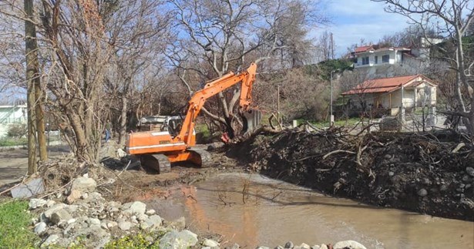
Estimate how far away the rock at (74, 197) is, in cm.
875.4
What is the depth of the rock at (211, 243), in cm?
606.4
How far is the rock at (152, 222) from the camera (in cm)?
691.4
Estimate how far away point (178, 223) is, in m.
7.305
